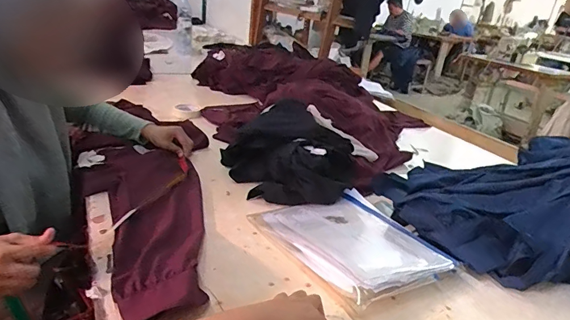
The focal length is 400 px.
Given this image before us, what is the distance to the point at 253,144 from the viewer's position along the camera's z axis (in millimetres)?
954

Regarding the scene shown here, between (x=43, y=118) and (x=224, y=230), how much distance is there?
458 millimetres

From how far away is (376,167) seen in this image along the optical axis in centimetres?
110.8

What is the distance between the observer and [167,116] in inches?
51.66

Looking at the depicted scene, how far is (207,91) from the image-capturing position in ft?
5.449

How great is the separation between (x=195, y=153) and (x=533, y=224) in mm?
785

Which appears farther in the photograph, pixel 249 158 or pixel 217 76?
pixel 217 76

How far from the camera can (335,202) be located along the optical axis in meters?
0.868

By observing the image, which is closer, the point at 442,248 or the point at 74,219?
the point at 442,248

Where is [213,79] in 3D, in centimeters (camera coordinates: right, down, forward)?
(-29.3, -33.0, 163.6)

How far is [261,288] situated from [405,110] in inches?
57.72

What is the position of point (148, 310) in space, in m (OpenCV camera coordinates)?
(-0.178, 0.196, 0.524)

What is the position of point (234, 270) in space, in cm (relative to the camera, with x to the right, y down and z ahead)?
(-8.3, 18.1, 65.7)

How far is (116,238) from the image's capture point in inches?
26.99

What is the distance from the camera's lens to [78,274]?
26.77 inches

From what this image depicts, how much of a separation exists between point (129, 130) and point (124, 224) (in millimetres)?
396

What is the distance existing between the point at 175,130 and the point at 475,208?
70.7cm

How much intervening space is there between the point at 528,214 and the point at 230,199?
1.905 feet

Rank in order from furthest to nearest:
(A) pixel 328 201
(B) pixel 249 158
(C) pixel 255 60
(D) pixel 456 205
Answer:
(C) pixel 255 60
(B) pixel 249 158
(A) pixel 328 201
(D) pixel 456 205

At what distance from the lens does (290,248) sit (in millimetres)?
717

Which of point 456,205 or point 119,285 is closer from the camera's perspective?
point 119,285

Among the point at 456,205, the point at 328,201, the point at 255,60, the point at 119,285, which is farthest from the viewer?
the point at 255,60

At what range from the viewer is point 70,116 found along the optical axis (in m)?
1.046
